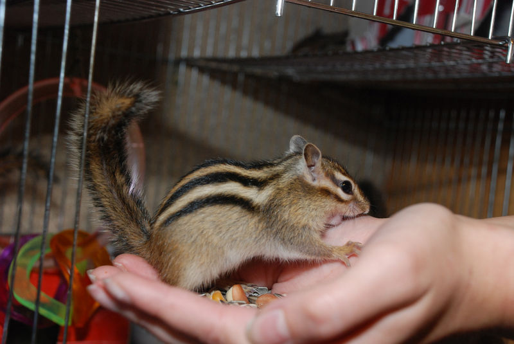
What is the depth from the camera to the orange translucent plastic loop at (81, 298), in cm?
57.2
